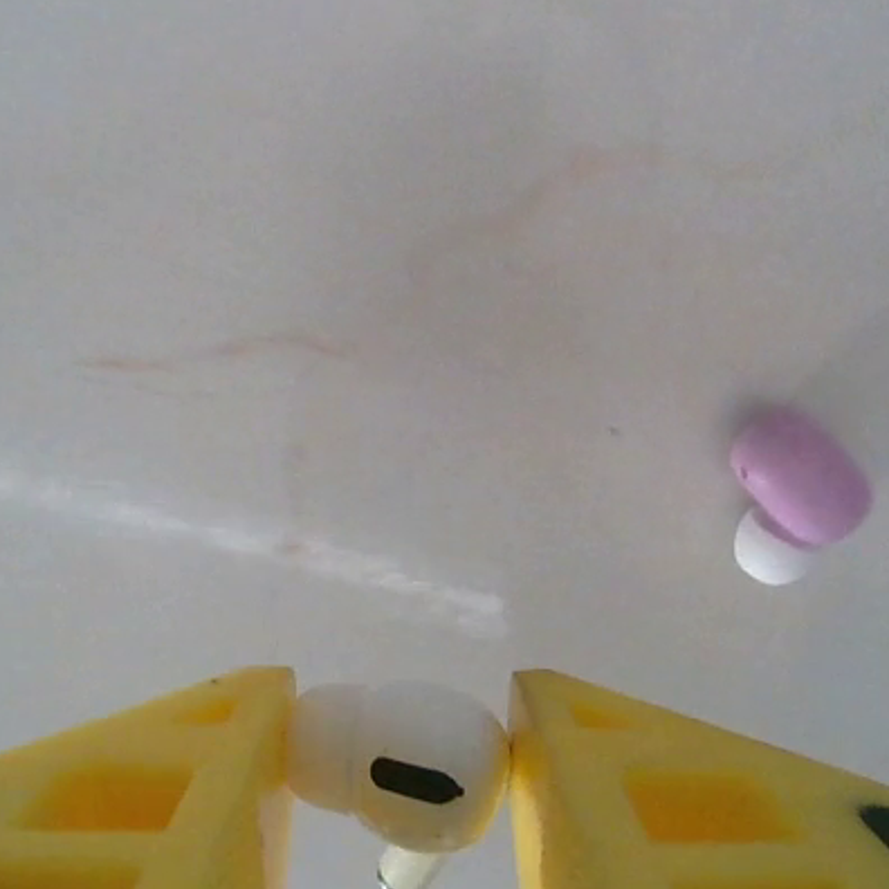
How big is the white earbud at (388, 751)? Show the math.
Actual span ≈ 2.1 cm
Edge pixels: (324, 687), (474, 838)
Apparent span = √((474 - 324)² + (838 - 687)²) = 213 px
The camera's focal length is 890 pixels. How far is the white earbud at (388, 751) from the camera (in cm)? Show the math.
Distance from the camera = focal length · actual span / apparent span = 890 · 2.1 / 213 = 8.8 cm
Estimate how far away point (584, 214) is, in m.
0.129
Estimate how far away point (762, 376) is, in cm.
13.4
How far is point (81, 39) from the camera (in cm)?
12.6
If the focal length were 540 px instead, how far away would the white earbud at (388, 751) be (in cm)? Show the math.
Distance from the camera = focal length · actual span / apparent span = 540 · 2.1 / 213 = 5.3 cm
